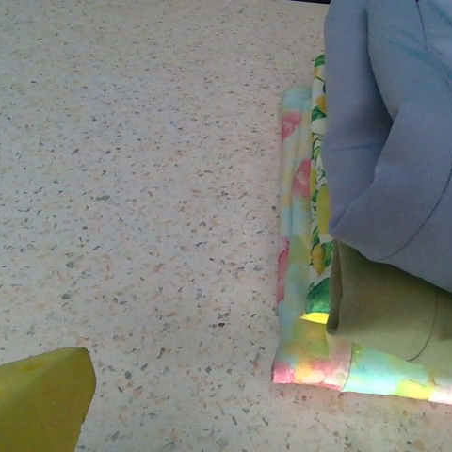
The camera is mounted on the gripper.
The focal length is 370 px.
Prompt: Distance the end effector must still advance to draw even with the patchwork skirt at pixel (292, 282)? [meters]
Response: 0.061 meters

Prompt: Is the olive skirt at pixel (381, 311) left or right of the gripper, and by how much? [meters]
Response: 0.029 meters to the right

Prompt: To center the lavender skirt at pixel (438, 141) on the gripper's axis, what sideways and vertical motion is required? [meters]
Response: 0.041 meters to the right, 0.051 meters up

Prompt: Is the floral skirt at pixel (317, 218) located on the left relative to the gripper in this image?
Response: nope

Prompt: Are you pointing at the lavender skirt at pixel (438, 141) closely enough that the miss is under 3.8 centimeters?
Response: nope

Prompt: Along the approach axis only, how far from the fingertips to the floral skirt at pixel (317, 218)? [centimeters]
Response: 6.8 centimeters

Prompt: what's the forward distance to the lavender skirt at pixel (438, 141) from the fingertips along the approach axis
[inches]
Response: 1.0 inches

